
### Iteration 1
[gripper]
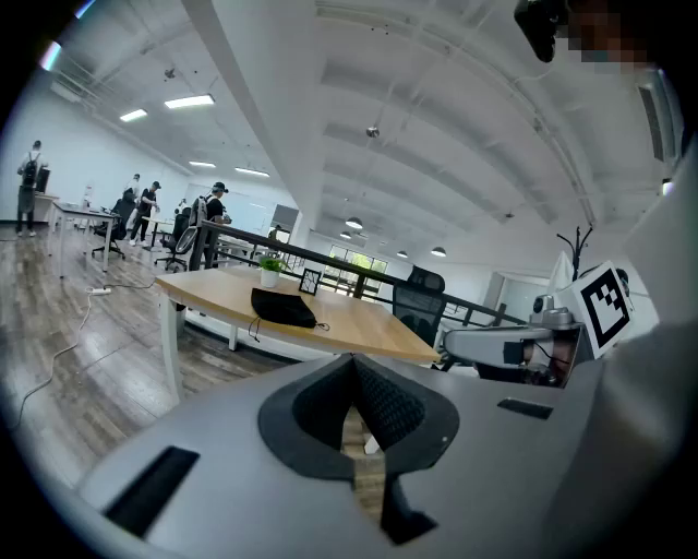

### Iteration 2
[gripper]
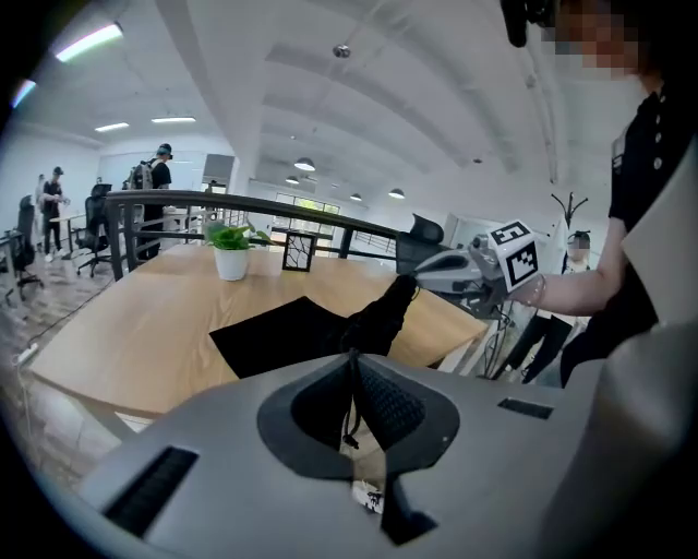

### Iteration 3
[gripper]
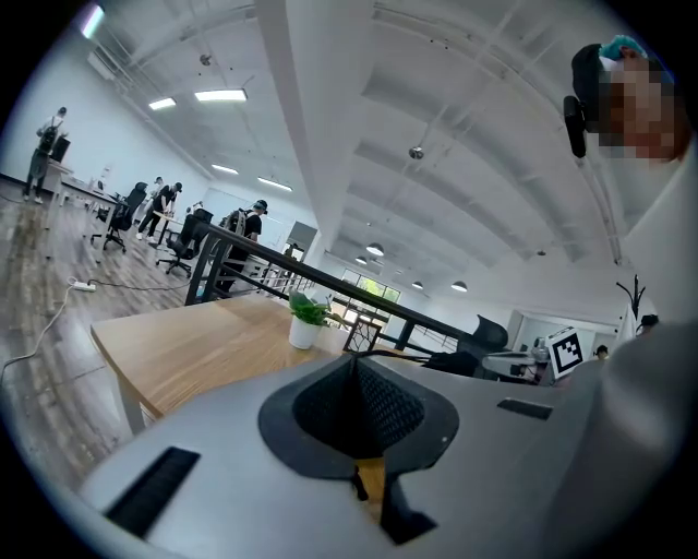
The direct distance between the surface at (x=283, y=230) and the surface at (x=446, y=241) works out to 5.01 m.
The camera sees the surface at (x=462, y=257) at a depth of 4.59 m.
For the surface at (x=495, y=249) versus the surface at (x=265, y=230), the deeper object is the surface at (x=265, y=230).
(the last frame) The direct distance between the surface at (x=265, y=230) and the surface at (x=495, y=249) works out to 6.84 m.
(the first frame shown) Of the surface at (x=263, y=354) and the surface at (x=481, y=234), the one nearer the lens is the surface at (x=263, y=354).
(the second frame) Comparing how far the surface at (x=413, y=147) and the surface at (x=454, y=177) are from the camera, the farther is the surface at (x=454, y=177).
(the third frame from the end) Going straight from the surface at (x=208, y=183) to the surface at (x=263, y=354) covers 6.28 m.
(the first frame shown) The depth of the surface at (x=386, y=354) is 0.56 m.
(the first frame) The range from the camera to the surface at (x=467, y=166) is 2.51 m.
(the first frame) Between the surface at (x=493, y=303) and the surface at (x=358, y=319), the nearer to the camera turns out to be the surface at (x=358, y=319).
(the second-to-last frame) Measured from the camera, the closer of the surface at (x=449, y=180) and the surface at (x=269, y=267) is the surface at (x=269, y=267).
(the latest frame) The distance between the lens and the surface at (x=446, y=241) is 4.35 m.
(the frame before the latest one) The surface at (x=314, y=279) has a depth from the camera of 0.61 m.
